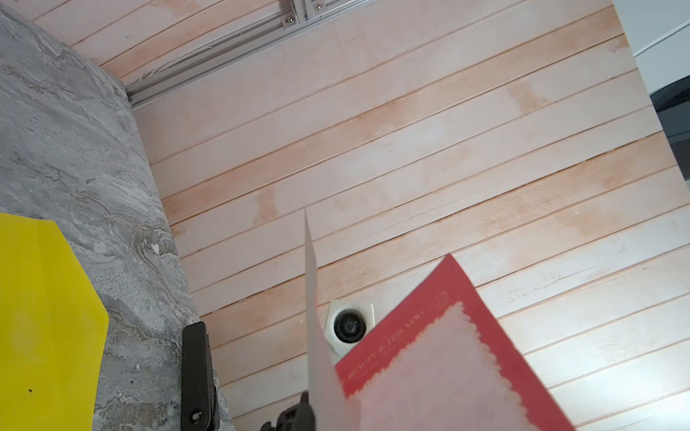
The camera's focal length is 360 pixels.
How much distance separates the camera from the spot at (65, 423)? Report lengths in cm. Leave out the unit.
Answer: 31.2
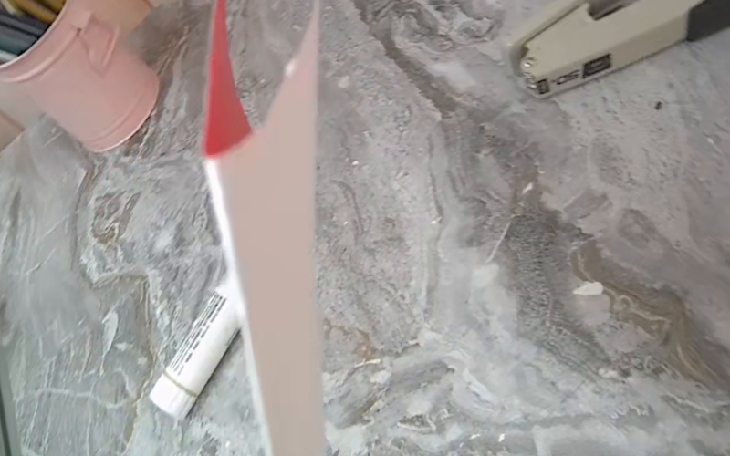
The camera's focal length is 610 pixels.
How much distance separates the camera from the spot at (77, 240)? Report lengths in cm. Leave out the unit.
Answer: 47.6
